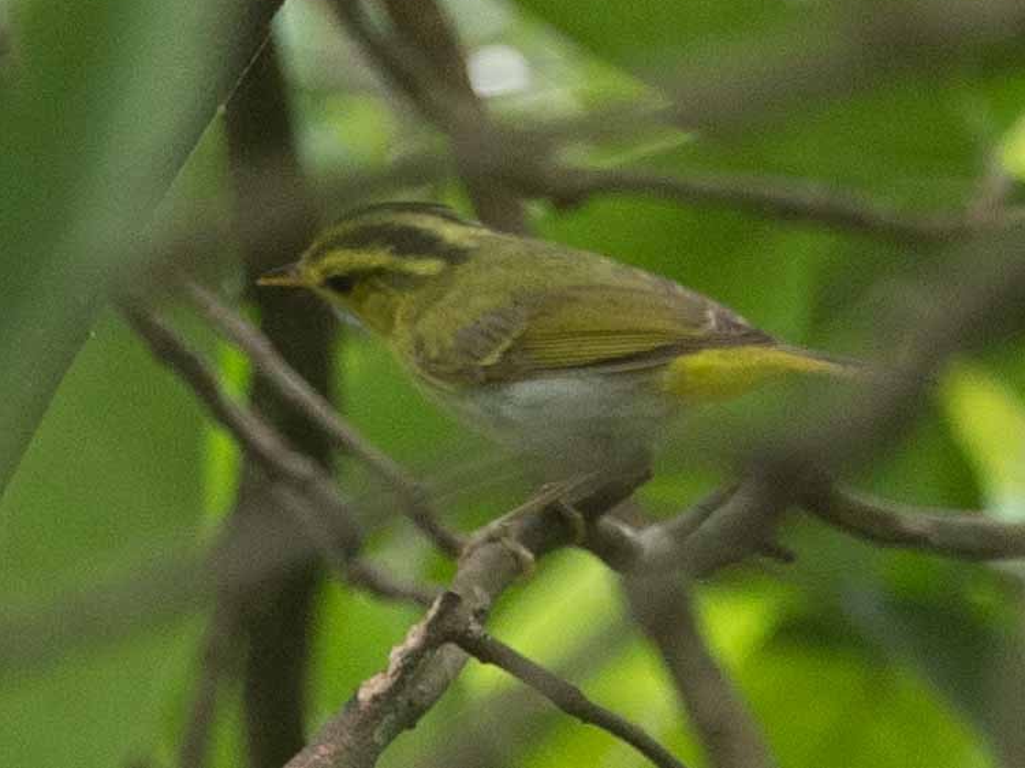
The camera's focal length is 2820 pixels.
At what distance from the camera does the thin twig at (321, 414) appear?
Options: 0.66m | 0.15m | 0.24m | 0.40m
0.40m
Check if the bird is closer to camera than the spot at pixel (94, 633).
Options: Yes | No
No
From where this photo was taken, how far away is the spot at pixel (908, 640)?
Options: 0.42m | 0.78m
0.42m
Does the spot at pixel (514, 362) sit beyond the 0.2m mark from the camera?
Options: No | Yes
Yes
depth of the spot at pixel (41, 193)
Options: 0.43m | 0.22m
0.22m
